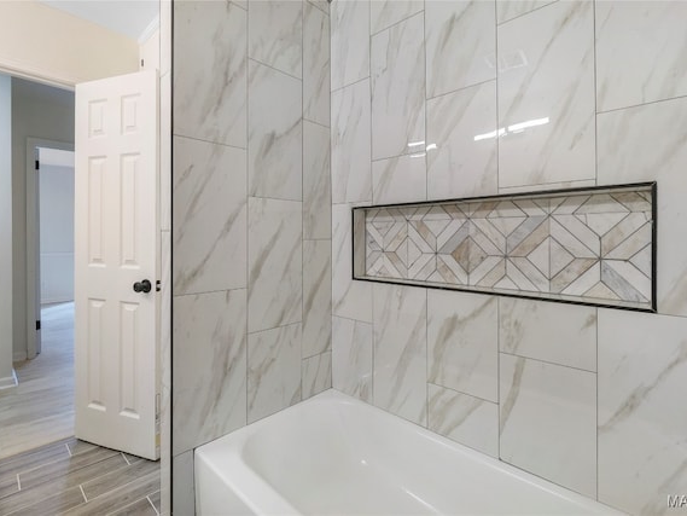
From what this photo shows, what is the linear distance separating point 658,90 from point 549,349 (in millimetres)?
843

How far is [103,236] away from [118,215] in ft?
0.50

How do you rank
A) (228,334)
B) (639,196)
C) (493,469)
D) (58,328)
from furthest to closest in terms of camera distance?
(58,328), (228,334), (493,469), (639,196)

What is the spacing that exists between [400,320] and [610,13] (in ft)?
4.32

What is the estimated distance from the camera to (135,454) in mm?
1707

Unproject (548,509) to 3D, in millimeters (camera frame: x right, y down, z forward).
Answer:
(684, 835, 1064)

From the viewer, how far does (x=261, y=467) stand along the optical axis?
142 cm

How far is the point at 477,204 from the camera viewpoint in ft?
4.53

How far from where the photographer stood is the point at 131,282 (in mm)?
1701

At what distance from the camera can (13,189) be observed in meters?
2.74

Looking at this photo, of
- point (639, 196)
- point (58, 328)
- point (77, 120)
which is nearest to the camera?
point (639, 196)

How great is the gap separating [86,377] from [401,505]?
5.67ft

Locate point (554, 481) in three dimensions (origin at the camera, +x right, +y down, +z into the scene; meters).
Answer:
(0.73, 0.77, 1.10)

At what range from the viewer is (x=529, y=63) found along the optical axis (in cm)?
113

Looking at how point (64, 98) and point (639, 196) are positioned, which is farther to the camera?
point (64, 98)

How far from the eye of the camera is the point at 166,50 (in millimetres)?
1292

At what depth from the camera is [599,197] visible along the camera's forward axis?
1.08 m

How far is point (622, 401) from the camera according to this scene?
962 millimetres

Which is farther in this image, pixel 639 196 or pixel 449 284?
pixel 449 284

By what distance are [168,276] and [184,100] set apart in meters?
0.67

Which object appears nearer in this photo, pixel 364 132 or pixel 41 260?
pixel 364 132

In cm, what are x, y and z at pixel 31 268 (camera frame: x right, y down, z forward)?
(-286, 10, 318)

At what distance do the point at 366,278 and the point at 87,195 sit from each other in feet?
4.85
